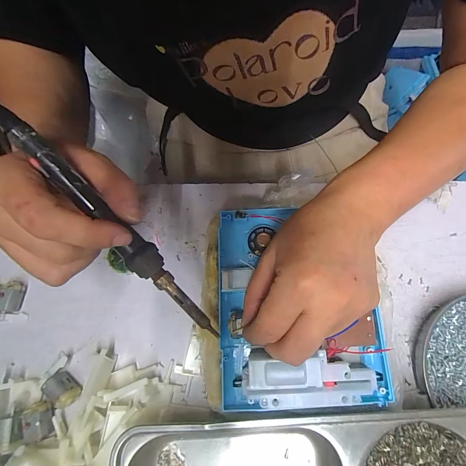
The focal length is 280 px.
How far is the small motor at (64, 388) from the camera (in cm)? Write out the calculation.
Edges: (49, 376), (73, 402)
Real size ~ 3.1 cm
Size in the image = sqrt((73 - 49)**2 + (402 - 376)**2) = 35 px
Depth = focal length * real size / size in the image = 280 * 3.1 / 35 = 24.8 cm
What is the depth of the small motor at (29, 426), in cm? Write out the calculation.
Edges: (10, 428), (54, 428)
Real size ~ 3.7 cm
Size in the image = 54 - 10 = 44 px
Depth = focal length * real size / size in the image = 280 * 3.7 / 44 = 23.5 cm
